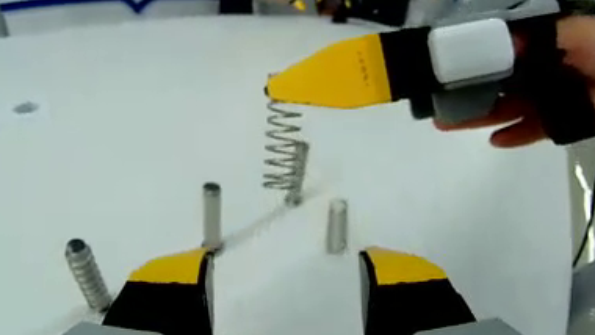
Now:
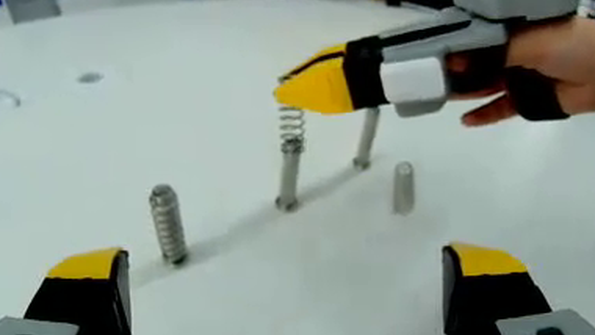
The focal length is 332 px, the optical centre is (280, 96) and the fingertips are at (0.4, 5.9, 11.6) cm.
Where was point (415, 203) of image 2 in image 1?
[350, 241]
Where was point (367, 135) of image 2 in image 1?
[298, 171]
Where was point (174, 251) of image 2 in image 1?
[98, 301]
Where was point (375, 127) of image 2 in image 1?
[304, 164]
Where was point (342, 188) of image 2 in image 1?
[272, 227]
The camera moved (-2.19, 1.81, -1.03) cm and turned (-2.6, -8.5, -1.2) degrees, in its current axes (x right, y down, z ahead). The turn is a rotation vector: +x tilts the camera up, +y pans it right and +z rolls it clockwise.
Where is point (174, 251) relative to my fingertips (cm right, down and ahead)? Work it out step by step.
In image 1: (98, 301)
Lens distortion: too large to triangulate
Depth ≈ 17.4 cm
Right of the camera ≈ -6.2 cm
Down from the camera ≈ 9.2 cm
From the fingertips = (right, down, depth) - fingertips = (-6.2, 9.2, 17.4) - (0.4, 5.9, 11.6) = (-6.6, 3.3, 5.8) cm
Between the fingers? no
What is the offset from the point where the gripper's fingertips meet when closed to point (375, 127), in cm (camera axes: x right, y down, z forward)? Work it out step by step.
In image 1: (304, 164)
Lens distortion: small
With the camera's turn undone = (304, 164) rotated by (2.6, 8.5, 1.2) degrees = (353, 151)
Disparity in y = 151 - 127 = 24 px
Pixels from centre = 151 - 96 = 55 px
Depth = (focal length · move down - pixels from centre · move ahead) / disparity = (332 · 1.81 - 55 · (-1.03)) / 24 = (600.92 - (-56.65)) / 24 = 657.57 / 24 = 27.4 cm
Right of the camera ≈ 8.1 cm
Down from the camera ≈ 2.7 cm
From the fingertips = (right, down, depth) - fingertips = (8.1, 2.7, 27.4) - (0.4, 5.9, 11.6) = (7.7, -3.2, 15.8) cm
Between the fingers? no
